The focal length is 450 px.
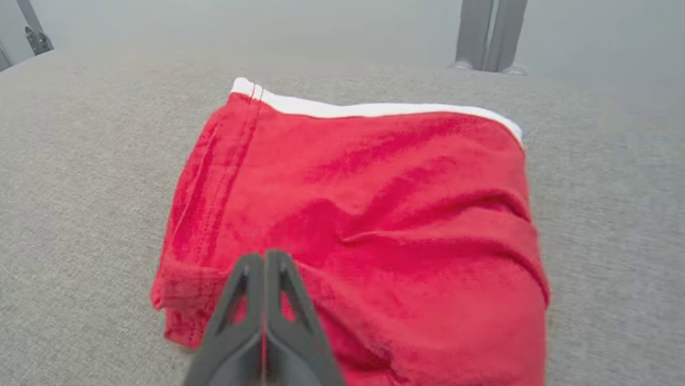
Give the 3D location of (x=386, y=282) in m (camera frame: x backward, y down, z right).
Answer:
(-0.180, 0.035, 0.017)

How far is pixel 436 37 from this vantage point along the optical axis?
0.691 metres

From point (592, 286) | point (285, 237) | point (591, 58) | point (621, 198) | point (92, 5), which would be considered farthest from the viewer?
point (92, 5)

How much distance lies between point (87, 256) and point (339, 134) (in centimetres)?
15.7

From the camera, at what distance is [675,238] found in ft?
0.771

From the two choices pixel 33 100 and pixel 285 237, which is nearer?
pixel 285 237

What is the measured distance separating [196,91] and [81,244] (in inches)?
7.24

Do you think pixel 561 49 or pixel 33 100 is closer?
pixel 33 100

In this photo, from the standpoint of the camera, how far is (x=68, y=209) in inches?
10.45

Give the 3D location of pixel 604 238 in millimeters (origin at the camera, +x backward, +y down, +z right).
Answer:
(-235, 22, 119)

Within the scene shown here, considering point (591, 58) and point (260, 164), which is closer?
point (260, 164)

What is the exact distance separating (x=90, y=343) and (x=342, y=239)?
13.1cm

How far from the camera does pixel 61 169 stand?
0.984 ft

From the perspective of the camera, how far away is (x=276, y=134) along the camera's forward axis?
22.6 centimetres

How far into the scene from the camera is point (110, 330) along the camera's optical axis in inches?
7.80

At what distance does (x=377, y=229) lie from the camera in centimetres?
20.0

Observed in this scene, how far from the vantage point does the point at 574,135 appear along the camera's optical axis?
0.305 metres

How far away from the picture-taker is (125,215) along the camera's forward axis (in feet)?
0.845

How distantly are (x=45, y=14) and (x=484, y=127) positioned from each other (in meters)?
1.148

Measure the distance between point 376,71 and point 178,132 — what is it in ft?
0.558

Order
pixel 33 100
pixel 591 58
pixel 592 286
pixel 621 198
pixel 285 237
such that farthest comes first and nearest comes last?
pixel 591 58, pixel 33 100, pixel 621 198, pixel 592 286, pixel 285 237

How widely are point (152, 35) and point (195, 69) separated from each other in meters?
0.574

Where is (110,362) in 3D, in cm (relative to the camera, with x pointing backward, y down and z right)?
(-18.7, 7.8, -10.6)
